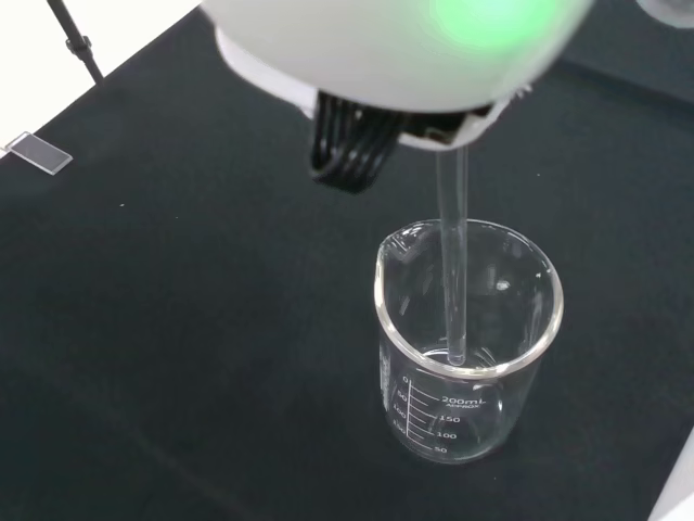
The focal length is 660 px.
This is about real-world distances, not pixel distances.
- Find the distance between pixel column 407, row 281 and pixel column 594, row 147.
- Just about 209 mm.
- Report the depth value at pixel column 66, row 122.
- The depth is 460 mm.
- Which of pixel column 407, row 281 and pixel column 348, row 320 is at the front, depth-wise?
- pixel column 407, row 281
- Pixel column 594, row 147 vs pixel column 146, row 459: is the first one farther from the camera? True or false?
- True.
